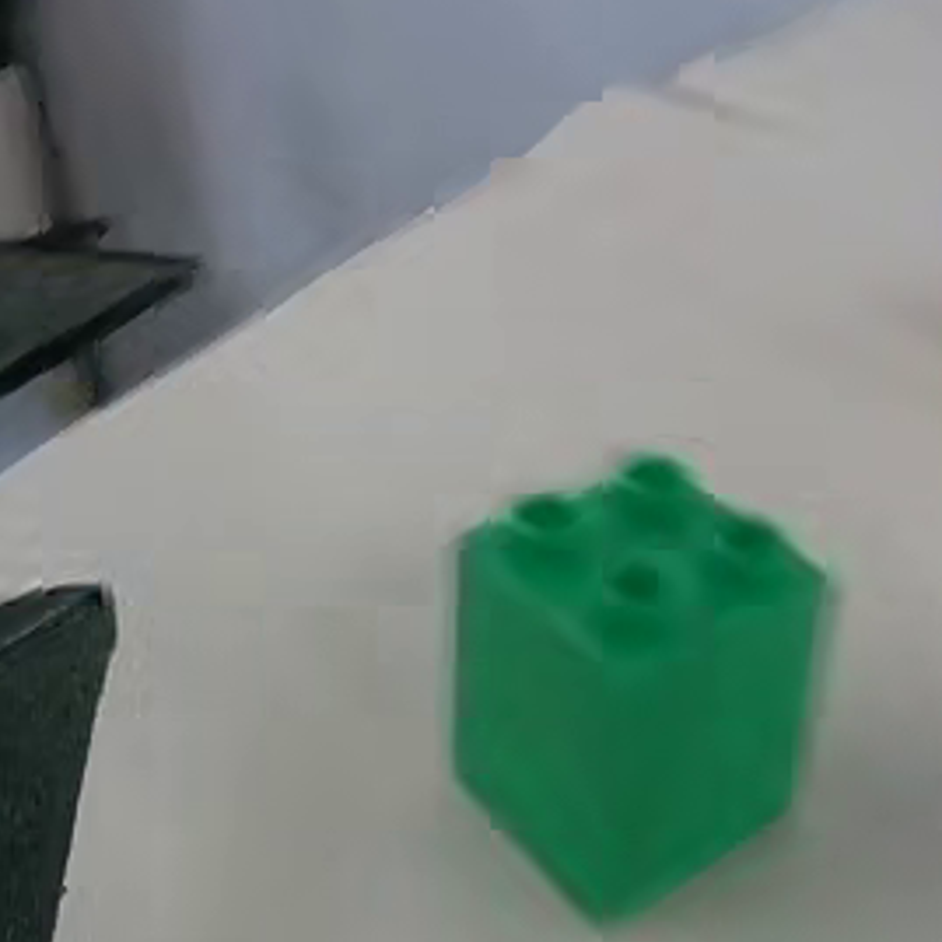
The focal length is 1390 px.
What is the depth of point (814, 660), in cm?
16.6
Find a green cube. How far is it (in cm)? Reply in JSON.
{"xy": [639, 674], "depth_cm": 14.7}
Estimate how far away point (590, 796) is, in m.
0.16
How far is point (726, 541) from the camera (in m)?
0.17
